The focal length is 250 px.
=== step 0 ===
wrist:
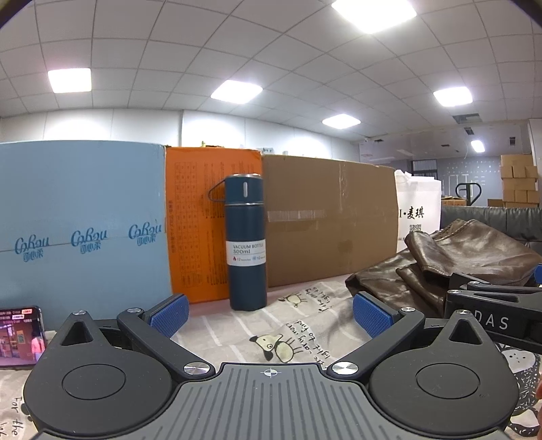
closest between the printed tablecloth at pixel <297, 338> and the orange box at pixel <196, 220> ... printed tablecloth
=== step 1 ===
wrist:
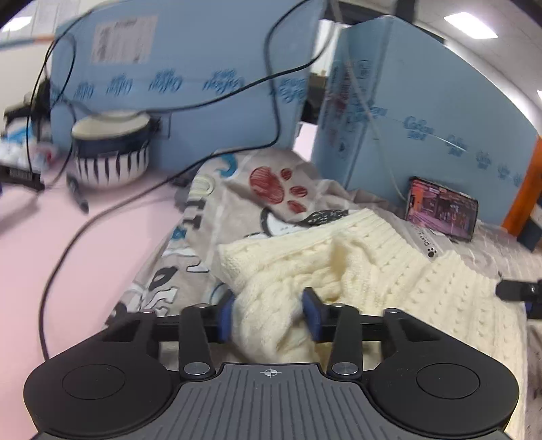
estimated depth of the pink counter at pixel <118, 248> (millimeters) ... 202
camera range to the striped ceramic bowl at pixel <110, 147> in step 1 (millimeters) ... 233
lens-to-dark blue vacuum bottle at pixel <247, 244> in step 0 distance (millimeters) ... 394
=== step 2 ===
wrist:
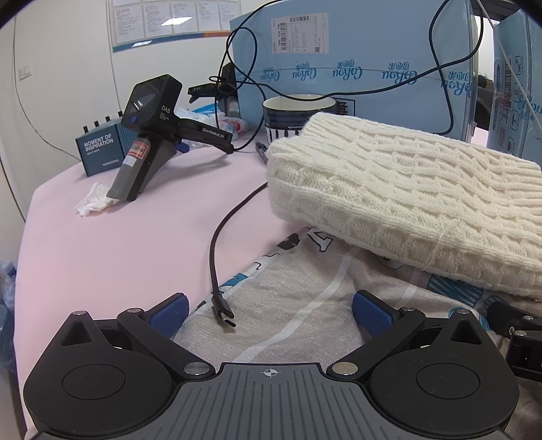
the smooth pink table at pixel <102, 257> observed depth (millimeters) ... 237
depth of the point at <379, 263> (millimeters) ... 175
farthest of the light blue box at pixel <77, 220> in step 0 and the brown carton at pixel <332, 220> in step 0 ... brown carton
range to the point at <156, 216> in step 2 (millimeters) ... 295
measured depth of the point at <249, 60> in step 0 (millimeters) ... 2450
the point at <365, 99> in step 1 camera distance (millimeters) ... 269
